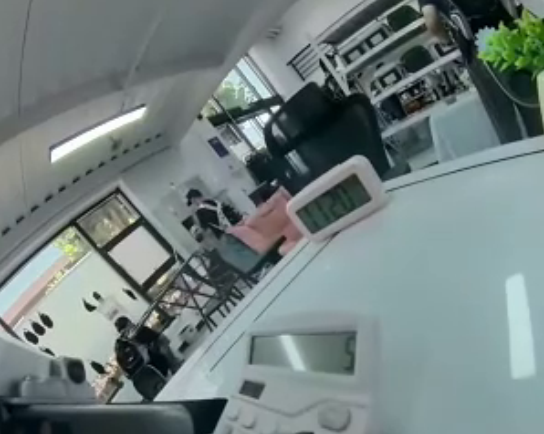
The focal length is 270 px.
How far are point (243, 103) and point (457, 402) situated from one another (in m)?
5.687

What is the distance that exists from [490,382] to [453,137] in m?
2.227

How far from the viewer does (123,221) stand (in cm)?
448.2

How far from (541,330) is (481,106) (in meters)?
2.220

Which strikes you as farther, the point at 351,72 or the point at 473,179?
the point at 351,72

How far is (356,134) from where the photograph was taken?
1044 mm

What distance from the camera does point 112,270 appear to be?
416.0 cm

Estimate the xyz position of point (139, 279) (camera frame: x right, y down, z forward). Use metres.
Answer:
(-2.112, 0.878, 4.353)

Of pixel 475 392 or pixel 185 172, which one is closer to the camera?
pixel 475 392

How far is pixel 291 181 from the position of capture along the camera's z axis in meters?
1.267

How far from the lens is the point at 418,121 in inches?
106.44

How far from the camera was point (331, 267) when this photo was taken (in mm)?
314

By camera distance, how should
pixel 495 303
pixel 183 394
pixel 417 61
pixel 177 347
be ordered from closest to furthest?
pixel 495 303 < pixel 183 394 < pixel 417 61 < pixel 177 347

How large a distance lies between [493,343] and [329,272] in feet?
0.718

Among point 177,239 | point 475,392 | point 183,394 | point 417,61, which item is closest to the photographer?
point 475,392

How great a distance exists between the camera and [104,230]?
14.127 ft

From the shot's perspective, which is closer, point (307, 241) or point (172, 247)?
point (307, 241)

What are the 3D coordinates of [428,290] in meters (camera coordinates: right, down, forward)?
(0.101, 0.045, 0.157)

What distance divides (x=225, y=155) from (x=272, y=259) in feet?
15.034

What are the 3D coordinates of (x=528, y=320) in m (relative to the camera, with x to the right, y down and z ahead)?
(0.116, 0.040, 0.085)

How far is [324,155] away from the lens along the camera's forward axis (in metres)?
1.143

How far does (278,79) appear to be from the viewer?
16.438 ft

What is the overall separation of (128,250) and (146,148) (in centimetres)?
165.8
